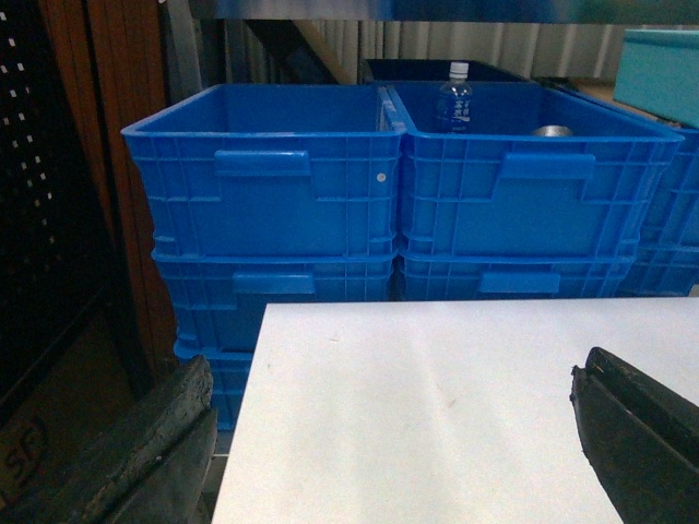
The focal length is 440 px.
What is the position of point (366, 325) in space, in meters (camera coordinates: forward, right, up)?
(0.530, 0.009, -0.064)

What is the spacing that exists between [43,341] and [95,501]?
91.7cm

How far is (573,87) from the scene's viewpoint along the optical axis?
0.848m

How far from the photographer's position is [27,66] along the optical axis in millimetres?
770

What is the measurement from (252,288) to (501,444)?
34.3 centimetres

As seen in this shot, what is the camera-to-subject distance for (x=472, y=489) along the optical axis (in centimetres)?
34.6

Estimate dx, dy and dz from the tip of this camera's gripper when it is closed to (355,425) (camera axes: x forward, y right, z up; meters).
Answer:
(0.302, -0.012, -0.117)

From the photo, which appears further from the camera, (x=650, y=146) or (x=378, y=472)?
(x=650, y=146)

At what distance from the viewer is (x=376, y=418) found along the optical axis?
409 millimetres

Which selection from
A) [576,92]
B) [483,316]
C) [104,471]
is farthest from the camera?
[576,92]

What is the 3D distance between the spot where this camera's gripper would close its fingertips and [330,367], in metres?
0.380

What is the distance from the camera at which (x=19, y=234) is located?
30.02 inches

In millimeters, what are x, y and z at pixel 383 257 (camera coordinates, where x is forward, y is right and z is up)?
(560, 31, 20)

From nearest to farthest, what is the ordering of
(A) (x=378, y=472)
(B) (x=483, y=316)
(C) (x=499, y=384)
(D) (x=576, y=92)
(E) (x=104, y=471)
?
(E) (x=104, y=471) → (A) (x=378, y=472) → (C) (x=499, y=384) → (B) (x=483, y=316) → (D) (x=576, y=92)

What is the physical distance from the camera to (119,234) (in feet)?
3.135

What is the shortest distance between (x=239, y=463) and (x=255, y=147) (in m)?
0.317

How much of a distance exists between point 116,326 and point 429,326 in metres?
0.813

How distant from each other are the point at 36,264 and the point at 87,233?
13.7 centimetres

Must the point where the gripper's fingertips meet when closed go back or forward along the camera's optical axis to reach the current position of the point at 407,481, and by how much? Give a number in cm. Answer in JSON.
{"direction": "forward", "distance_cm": 25.2}

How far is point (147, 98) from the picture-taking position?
33.00 inches

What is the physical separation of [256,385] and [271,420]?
0.052 meters

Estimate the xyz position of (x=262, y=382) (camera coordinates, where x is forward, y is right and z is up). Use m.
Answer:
(0.449, -0.098, -0.112)

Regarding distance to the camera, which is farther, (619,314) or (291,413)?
(619,314)

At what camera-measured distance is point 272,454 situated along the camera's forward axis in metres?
0.374

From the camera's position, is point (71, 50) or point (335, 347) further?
point (71, 50)

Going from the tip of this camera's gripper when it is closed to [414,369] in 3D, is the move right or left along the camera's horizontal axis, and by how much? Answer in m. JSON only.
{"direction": "right", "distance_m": 0.050}

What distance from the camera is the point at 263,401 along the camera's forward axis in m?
0.428
